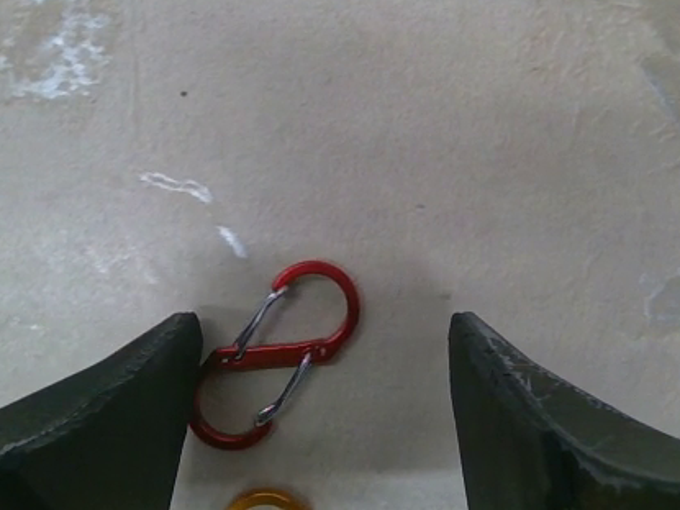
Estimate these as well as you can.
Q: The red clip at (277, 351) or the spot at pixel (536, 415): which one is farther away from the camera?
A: red clip at (277, 351)
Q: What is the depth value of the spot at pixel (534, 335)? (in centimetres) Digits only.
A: 15.9
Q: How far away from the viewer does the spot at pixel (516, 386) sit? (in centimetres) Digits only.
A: 9.7
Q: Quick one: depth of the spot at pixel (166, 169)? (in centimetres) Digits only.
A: 15.3
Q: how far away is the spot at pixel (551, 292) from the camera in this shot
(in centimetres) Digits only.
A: 15.9
